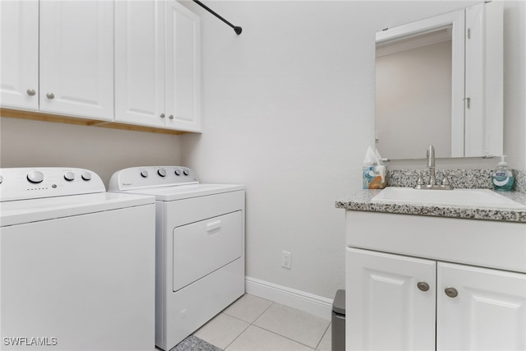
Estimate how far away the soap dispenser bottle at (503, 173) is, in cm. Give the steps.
Opposite edges: (503, 155), (503, 191)
Actual size ~ 17.0 cm
Apparent size = 191 - 155 = 36 px
Focal length ~ 250 px
Depth = focal length * actual size / apparent size = 250 * 17.0 / 36 = 118.1 cm
